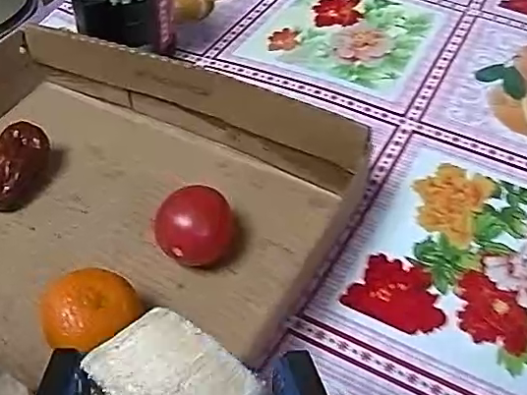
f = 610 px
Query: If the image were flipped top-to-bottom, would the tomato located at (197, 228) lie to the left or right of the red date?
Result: Right.
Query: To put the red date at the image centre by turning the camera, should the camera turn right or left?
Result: Left.
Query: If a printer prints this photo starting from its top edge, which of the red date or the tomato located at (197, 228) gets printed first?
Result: The red date.
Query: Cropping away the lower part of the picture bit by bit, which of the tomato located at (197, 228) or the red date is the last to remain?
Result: The red date.
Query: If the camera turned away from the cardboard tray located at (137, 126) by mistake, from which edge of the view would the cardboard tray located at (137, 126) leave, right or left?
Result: Left.
